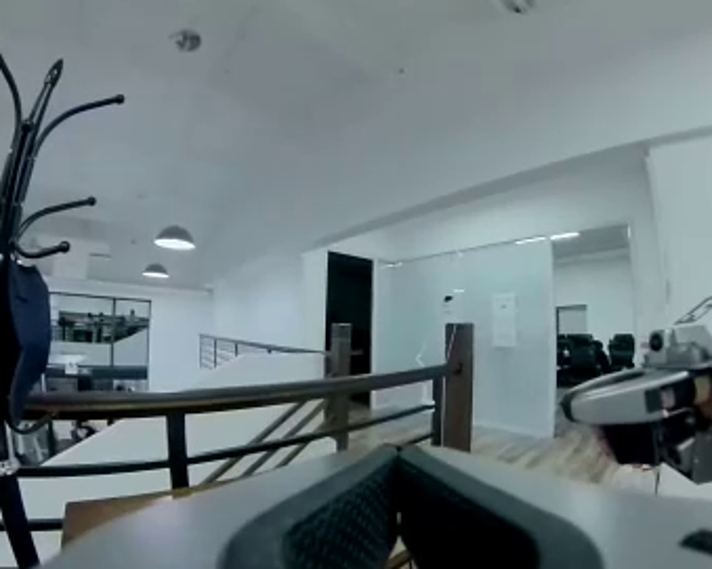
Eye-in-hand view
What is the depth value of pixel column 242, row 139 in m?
3.62 meters
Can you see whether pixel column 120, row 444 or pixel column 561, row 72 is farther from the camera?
pixel column 120, row 444
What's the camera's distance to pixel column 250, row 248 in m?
4.65 meters
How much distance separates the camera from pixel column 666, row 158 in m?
1.08 meters
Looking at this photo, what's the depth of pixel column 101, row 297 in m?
5.61 meters
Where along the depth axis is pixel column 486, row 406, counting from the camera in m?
3.61 meters
